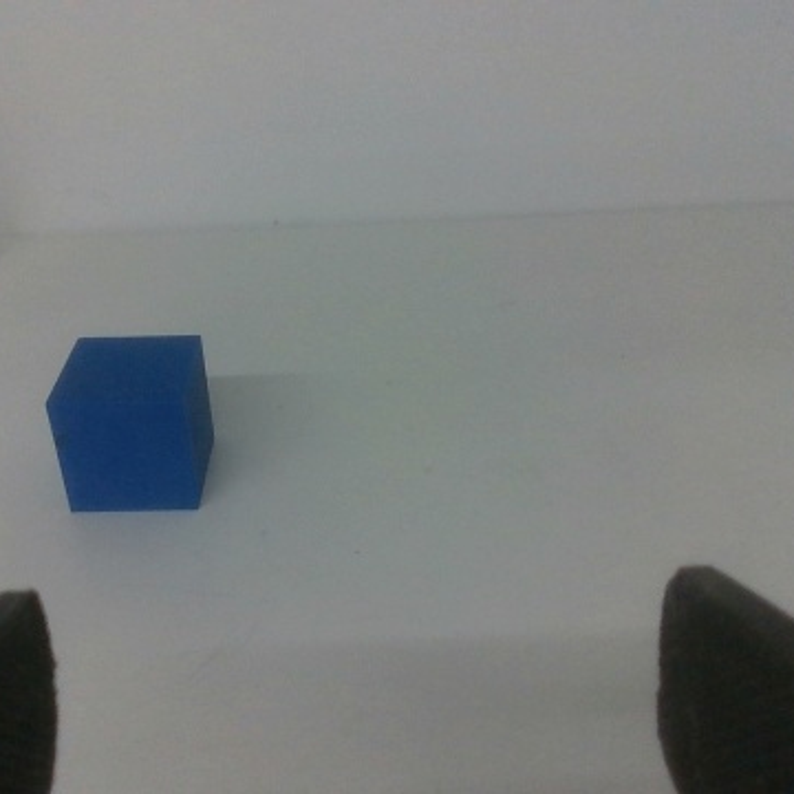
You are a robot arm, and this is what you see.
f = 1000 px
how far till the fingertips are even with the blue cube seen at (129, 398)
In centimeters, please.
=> About 24.0 cm.
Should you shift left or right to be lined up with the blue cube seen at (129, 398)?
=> My answer: left.
